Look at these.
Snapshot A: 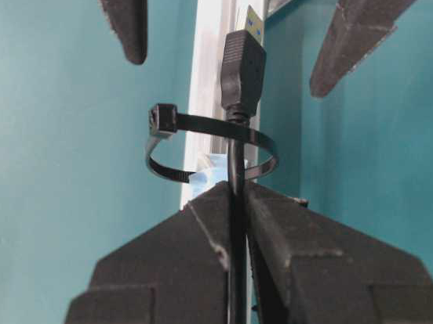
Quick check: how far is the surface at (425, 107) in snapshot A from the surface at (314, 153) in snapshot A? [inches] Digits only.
2.2
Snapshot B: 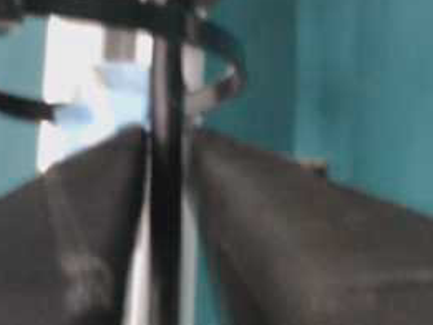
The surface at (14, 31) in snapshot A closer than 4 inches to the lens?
no
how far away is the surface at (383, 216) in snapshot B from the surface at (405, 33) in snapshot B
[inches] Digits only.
5.5
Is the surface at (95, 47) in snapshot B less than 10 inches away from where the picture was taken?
yes
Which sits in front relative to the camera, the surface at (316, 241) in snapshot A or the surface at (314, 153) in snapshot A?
surface at (316, 241) in snapshot A
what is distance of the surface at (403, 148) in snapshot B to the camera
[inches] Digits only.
9.0
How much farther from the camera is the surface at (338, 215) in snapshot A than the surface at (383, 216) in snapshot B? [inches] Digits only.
4.9
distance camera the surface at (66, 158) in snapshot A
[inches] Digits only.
9.2
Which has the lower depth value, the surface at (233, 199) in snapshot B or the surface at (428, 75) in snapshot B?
surface at (233, 199) in snapshot B
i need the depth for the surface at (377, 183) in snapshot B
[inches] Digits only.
8.9
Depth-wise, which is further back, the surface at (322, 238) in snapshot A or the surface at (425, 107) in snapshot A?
surface at (425, 107) in snapshot A
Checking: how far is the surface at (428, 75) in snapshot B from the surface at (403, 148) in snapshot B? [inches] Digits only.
0.7
